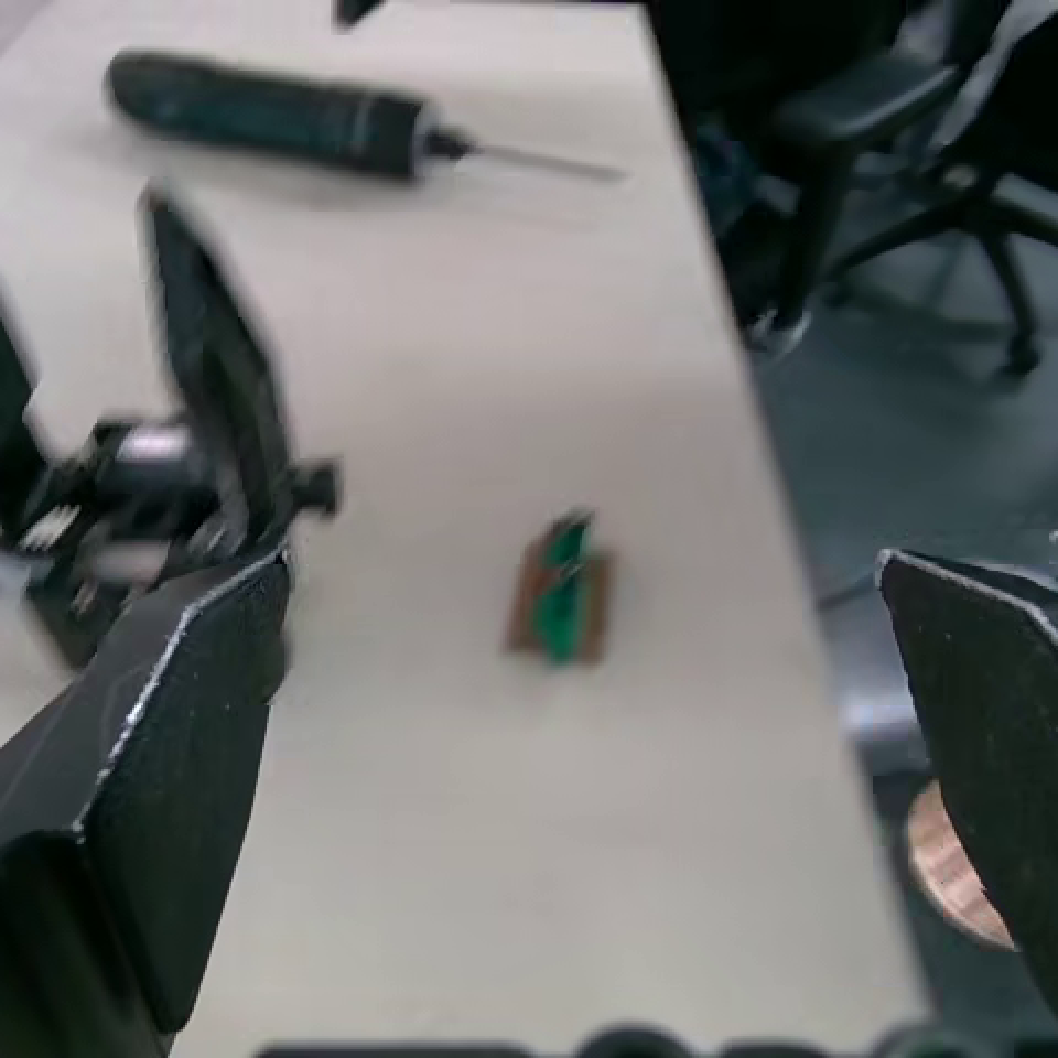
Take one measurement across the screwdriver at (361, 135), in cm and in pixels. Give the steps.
Physical size: about 3.9 cm
Edge pixels: (355, 170), (370, 90)
Apparent size = sqrt((370 - 355)^2 + (170 - 90)^2) = 81 px
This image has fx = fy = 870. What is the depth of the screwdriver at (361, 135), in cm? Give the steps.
Depth = focal length * physical size / apparent size = 870 * 3.9 / 81 = 41.9 cm
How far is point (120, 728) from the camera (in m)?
0.06
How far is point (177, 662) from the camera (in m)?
0.07
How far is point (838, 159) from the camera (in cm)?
79.3
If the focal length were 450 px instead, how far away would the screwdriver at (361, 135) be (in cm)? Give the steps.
Depth = focal length * physical size / apparent size = 450 * 3.9 / 81 = 21.7 cm
